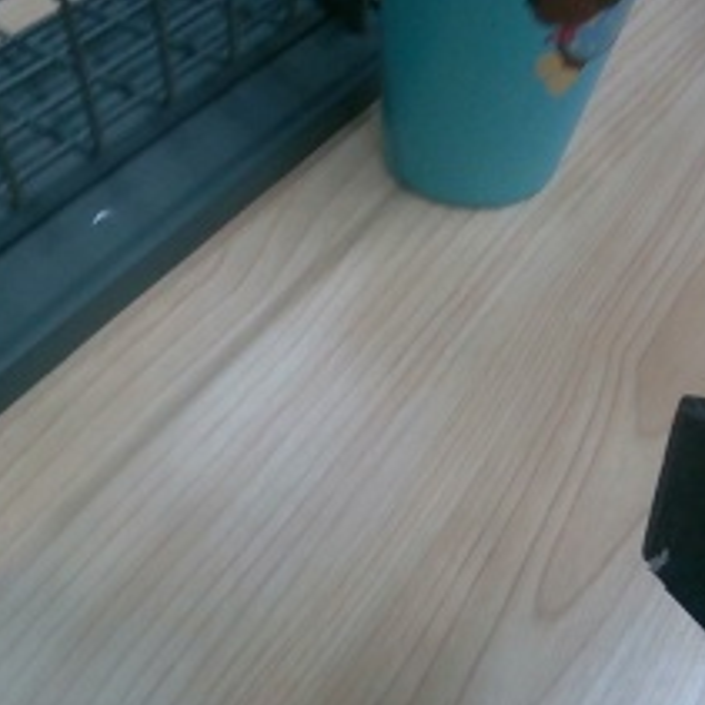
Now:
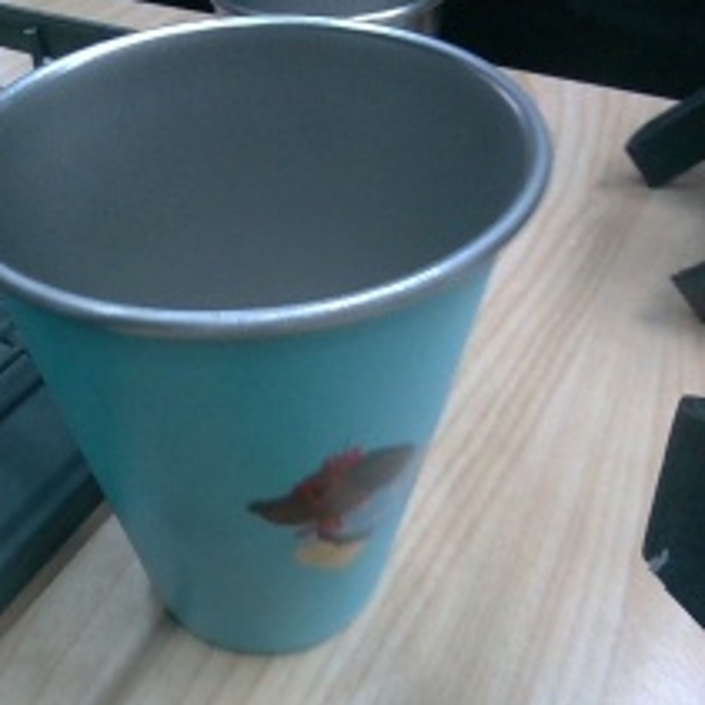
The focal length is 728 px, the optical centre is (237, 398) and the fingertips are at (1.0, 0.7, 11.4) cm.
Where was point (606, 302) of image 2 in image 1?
out of view
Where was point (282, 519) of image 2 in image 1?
[542, 15]
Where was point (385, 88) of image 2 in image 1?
out of view
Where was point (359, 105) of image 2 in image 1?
out of view
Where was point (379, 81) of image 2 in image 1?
out of view
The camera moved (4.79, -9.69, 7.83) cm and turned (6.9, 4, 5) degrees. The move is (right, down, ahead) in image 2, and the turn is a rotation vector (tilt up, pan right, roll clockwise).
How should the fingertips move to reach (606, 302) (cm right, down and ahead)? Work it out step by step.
In image 1: out of view, so can't triangulate
Depth: about 24.1 cm
Right of the camera = (x - centre x) * depth / focal length = (606 - 237) * 24.1 / 728 = 12.2 cm
Down from the camera = (y - centre y) * depth / focal length = (302 - 398) * 24.1 / 728 = -3.2 cm
From the fingertips = (right, down, depth) - fingertips = (12.2, -3.2, 24.1) - (1.0, 0.7, 11.4) = (11.2, -3.9, 12.7) cm
Between the fingers? no
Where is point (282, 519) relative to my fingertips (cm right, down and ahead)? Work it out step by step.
In image 1: (542, 15)
Lens distortion: small
Without the rotation = (542, 15) rotated by (-6.9, -4, -5) degrees = (441, 108)
Disparity in y = 108 - 519 = -411 px
Pixels from centre = 108 - 398 = -290 px
Depth = (focal length * move down - pixels from centre * move ahead) / disparity = (728 * (-9.69) - (-290) * 7.83) / (-411) = (-7054.32 - (-2270.7)) / (-411) = -4783.62 / (-411) = 11.6 cm
Right of the camera = (x - centre x) * depth / focal length = (282 - 237) * 11.6 / 728 = 0.7 cm
Down from the camera = (y - centre y) * depth / focal length = (519 - 398) * 11.6 / 728 = 1.9 cm
From the fingertips = (right, down, depth) - fingertips = (0.7, 1.9, 11.6) - (1.0, 0.7, 11.4) = (-0.3, 1.2, 0.2) cm
Between the fingers? maybe
